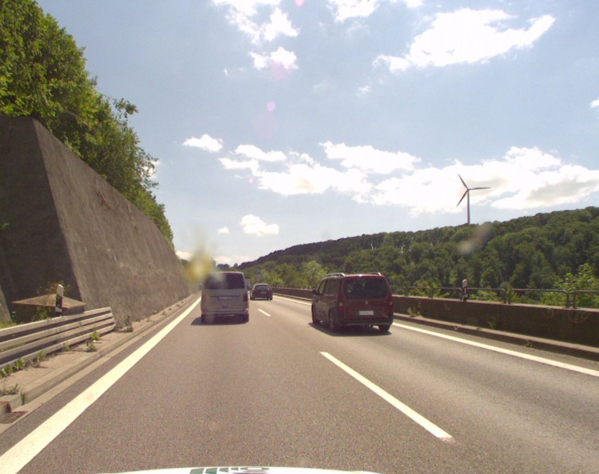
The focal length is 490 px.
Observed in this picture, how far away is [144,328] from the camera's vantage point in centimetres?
1515

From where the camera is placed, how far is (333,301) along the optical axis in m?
15.4

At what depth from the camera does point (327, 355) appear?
411 inches

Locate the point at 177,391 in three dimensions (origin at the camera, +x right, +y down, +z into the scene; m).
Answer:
(-1.76, 2.15, 6.64)

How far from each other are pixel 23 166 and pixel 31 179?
1.28 ft

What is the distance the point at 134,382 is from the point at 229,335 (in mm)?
6830

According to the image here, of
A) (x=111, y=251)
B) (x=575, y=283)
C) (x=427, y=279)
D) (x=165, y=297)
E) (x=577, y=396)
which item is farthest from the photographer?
(x=427, y=279)

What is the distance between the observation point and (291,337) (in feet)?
44.8

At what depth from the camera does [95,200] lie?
675 inches

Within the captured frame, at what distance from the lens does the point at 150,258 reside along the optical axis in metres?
26.9

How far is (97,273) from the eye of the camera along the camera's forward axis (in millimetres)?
13922

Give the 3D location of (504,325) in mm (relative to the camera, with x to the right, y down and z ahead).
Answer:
(5405, 2402, 14254)

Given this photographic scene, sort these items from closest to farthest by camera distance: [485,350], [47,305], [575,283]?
1. [47,305]
2. [485,350]
3. [575,283]

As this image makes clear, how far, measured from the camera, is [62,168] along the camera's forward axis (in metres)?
13.7

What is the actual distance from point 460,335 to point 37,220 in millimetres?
11821

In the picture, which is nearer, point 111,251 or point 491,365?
point 491,365

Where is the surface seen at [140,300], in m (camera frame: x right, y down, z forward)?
(-6.73, 2.61, 19.77)

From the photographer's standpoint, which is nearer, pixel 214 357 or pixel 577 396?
pixel 577 396

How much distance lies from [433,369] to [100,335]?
797 cm

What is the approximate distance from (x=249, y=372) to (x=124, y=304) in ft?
32.1

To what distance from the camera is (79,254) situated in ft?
41.7

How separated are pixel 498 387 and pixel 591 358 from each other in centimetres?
366

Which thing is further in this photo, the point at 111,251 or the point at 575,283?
the point at 575,283
